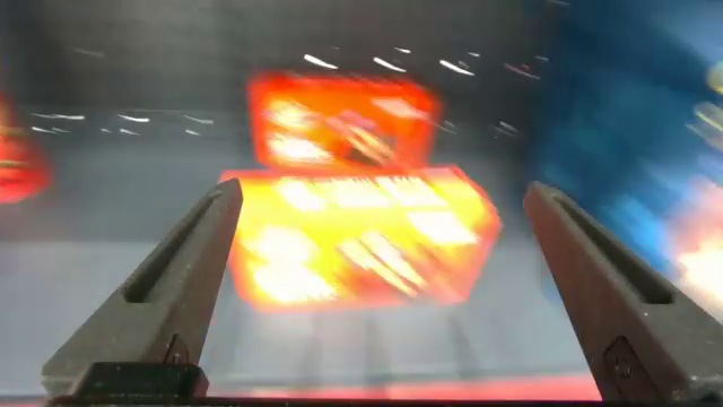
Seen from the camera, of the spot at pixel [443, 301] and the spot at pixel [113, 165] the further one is the spot at pixel [113, 165].
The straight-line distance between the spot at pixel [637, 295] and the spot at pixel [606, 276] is 0.7 cm.
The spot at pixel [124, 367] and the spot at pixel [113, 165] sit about 43.6 cm from each other.
